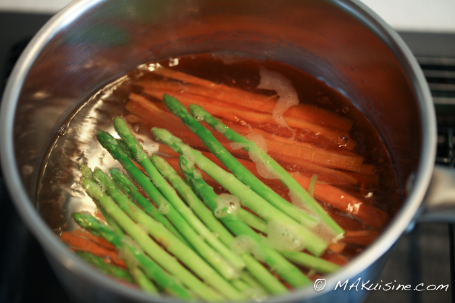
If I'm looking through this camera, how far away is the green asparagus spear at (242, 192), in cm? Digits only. 24.8
